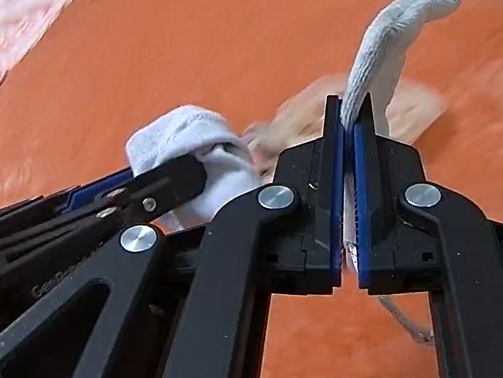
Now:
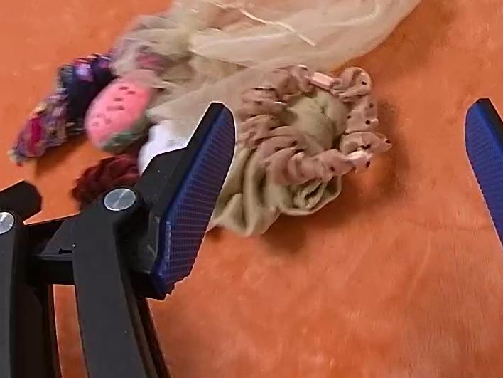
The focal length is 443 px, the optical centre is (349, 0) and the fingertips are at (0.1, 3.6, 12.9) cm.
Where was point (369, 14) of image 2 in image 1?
[399, 130]
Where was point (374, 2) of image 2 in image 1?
[403, 123]
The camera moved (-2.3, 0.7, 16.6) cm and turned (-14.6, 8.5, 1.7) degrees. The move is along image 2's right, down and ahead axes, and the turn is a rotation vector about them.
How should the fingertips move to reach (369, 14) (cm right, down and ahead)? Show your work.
Same point in image 1: (399, 130)
Lens distortion: too large to triangulate
Depth ~ 24.2 cm
Right of the camera = (x - centre x) * depth / focal length = (369 - 349) * 24.2 / 443 = 1.1 cm
Down from the camera = (y - centre y) * depth / focal length = (14 - 0) * 24.2 / 443 = 0.8 cm
Offset = (right, down, depth) - fingertips = (1.1, 0.8, 24.2) - (0.1, 3.6, 12.9) = (1.0, -2.8, 11.3) cm
Would the fingertips close on that exact spot? no
